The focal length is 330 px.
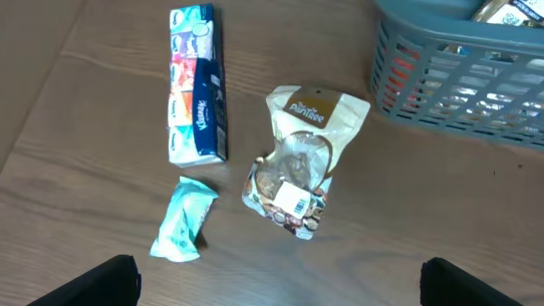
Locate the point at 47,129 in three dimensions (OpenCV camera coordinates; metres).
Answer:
(-0.393, -0.040, 0.575)

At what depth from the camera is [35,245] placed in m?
0.52

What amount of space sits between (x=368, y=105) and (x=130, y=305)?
0.43 m

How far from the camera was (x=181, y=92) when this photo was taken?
1.612 feet

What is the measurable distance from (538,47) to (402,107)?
8.16 inches

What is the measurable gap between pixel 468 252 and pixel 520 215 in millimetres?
92

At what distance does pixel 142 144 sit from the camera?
545 millimetres

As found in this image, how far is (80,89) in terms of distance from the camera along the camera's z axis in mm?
589

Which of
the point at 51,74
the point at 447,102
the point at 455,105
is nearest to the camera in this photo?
the point at 447,102

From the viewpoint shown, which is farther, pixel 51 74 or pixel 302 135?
pixel 51 74

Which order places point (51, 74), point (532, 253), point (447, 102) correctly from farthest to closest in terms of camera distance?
1. point (51, 74)
2. point (532, 253)
3. point (447, 102)

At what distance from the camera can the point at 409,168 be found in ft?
1.58

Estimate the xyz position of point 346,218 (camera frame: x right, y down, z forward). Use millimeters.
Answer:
(109, 95, 472)

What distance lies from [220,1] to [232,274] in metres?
0.48

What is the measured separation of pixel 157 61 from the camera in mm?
587

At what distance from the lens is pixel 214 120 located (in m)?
0.48

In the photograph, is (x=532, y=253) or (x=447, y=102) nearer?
(x=447, y=102)

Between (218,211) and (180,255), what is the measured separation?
8.4cm

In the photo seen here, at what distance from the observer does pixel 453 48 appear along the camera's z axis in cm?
28.2

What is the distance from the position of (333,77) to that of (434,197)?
242 millimetres

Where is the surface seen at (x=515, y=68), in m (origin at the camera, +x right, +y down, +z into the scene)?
(0.204, -0.071, 0.267)

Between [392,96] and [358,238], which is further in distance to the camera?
[358,238]

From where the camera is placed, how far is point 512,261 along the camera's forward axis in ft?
1.41
